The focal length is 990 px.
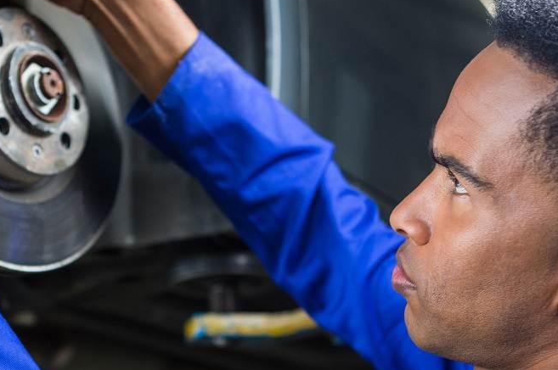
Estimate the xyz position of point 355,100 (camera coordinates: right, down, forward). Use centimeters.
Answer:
(9, -10, 115)

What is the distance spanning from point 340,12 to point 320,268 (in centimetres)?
29

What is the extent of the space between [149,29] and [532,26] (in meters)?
0.43

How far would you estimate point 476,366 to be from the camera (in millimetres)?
796

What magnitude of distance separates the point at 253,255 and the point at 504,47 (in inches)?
21.9

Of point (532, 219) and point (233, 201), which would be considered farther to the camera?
point (233, 201)

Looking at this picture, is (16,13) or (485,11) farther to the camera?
(485,11)

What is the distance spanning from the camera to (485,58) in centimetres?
77

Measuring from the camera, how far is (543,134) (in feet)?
2.30

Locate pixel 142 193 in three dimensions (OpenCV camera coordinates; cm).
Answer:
(-17, 1, 121)

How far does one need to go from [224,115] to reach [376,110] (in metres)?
0.23

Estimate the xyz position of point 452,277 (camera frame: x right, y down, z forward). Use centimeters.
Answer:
(13, 7, 74)

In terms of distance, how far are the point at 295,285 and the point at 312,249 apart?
0.04m

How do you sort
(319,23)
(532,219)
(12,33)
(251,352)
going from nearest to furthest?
(532,219) → (12,33) → (319,23) → (251,352)

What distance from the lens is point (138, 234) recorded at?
1.19 metres

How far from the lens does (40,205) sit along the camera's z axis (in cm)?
95

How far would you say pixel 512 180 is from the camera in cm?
71

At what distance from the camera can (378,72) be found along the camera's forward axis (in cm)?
116

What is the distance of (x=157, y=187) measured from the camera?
1205mm

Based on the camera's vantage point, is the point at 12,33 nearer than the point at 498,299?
No

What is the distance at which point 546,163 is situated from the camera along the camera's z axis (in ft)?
2.29

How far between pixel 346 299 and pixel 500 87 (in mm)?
359

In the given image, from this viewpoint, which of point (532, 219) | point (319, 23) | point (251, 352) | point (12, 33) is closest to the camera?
point (532, 219)
